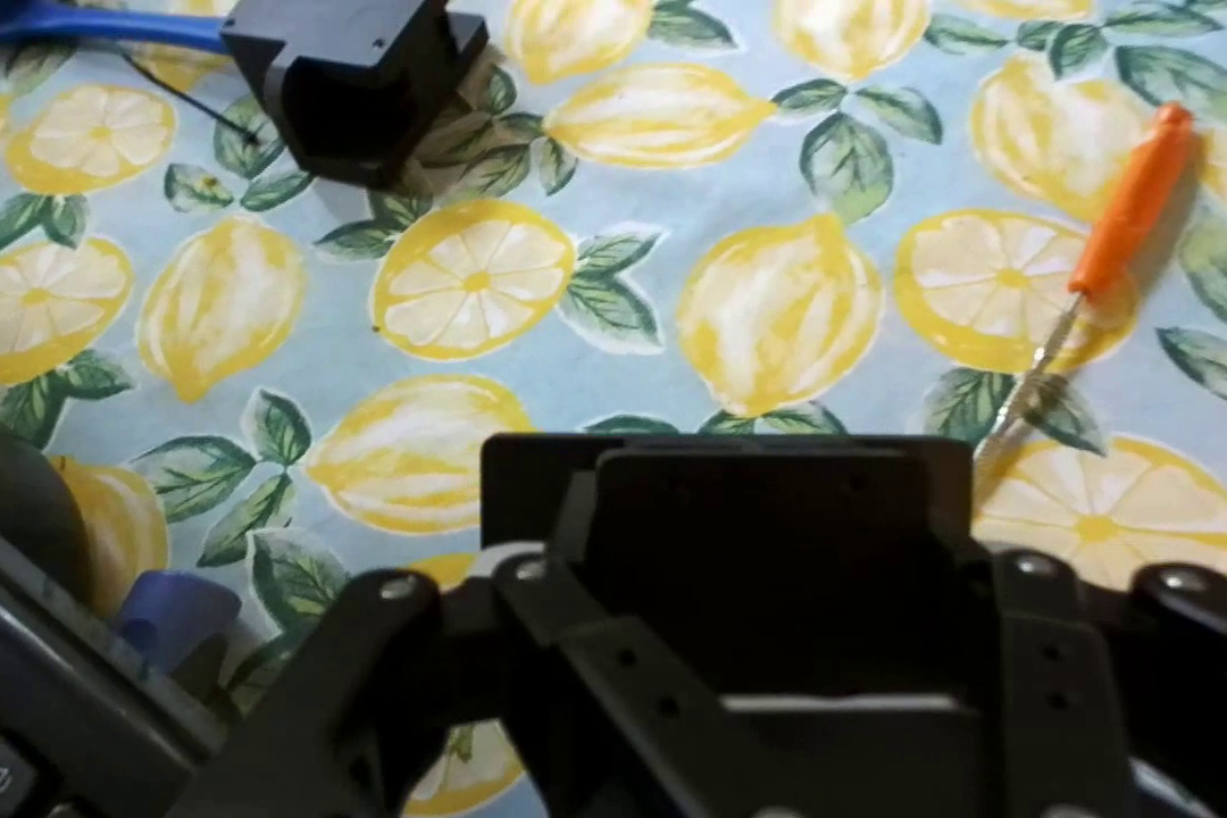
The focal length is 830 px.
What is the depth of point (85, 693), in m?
0.154
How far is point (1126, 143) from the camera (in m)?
0.322
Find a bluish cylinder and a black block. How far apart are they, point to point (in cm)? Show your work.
Bluish cylinder: at (173, 614), depth ≈ 24.2 cm
Black block: at (358, 76), depth ≈ 33.2 cm
Offset across the image ≈ 19.5 cm
Depth offset = 33.2 − 24.2 = 9.0 cm
Distance = √(offset across the image² + depth offset²) = √(19.5² + 9.0²) = 21.5 cm
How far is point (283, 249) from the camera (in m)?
0.350
